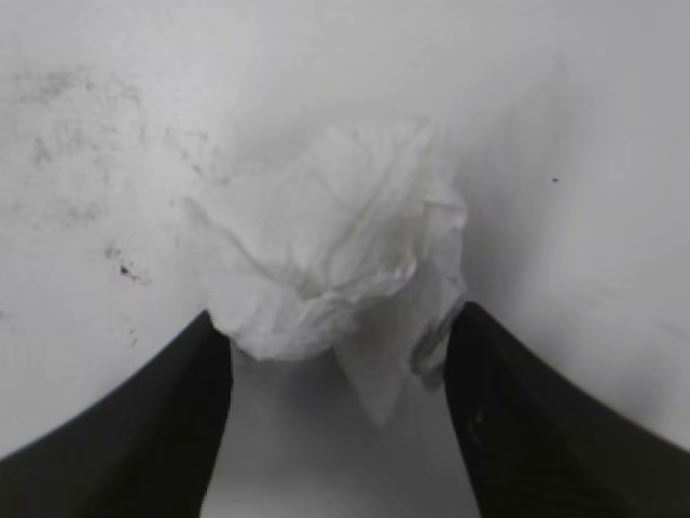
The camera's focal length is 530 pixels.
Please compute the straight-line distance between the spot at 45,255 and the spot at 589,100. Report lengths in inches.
5in

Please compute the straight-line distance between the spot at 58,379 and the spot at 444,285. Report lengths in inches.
4in

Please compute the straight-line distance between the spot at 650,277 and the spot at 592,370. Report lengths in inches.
1in

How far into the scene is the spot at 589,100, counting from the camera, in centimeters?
12cm

